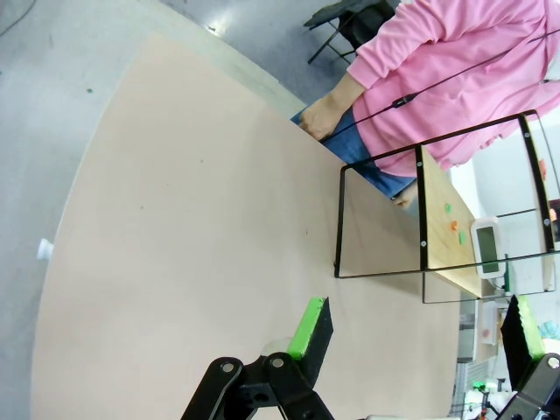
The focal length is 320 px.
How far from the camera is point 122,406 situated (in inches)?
10.39

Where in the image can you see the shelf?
(435, 176)
